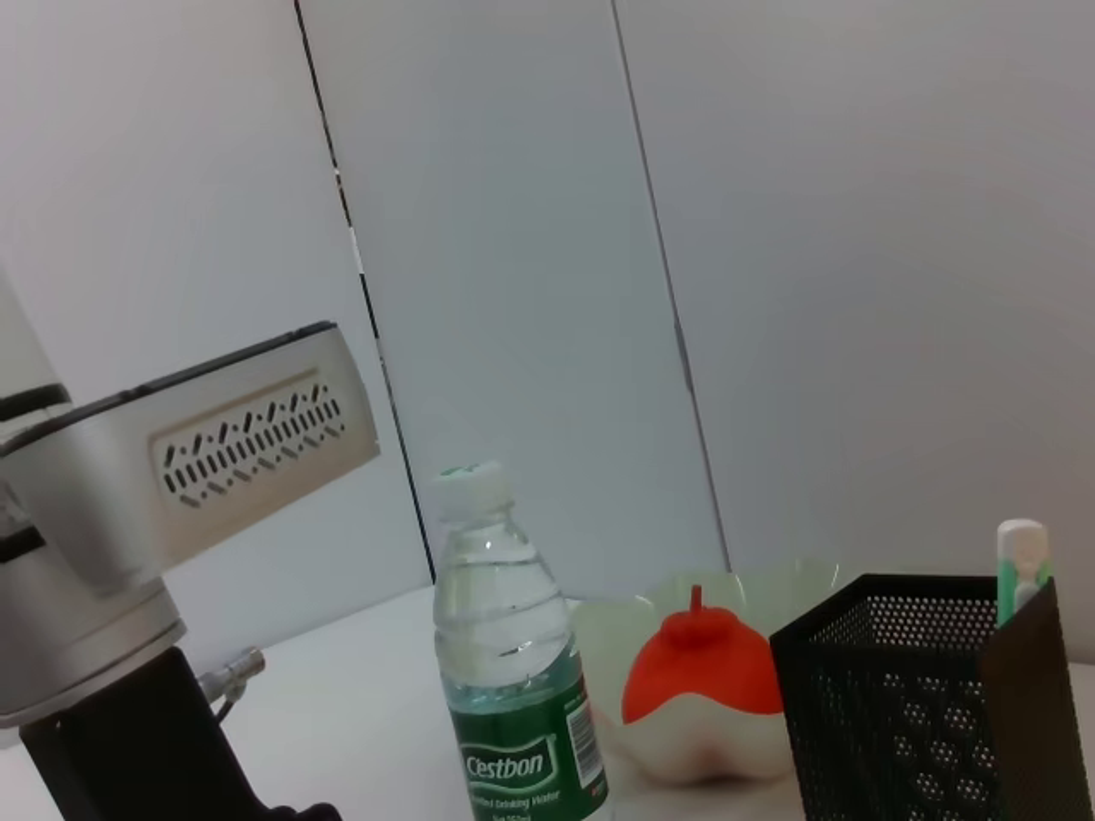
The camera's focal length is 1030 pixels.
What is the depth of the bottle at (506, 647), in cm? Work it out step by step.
True span ≈ 5.8 cm
Edge pixels: (439, 662), (574, 633)
Apparent span = √((574 − 439)² + (662 − 633)²) = 138 px
Distance = focal length × true span / apparent span = 1030 × 5.8 / 138 = 43.3 cm
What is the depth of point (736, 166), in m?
0.62
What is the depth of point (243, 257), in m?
0.93
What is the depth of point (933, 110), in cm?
52.3
